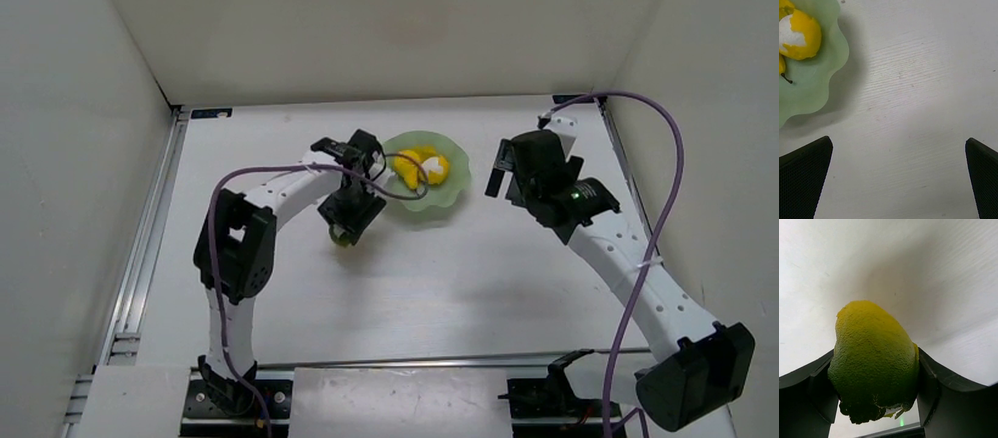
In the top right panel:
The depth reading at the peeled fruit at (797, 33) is 32.7 cm.
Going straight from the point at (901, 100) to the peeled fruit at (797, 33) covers 17.6 cm.
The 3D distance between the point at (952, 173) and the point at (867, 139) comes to 14.2 cm.
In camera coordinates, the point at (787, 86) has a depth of 38.4 cm.
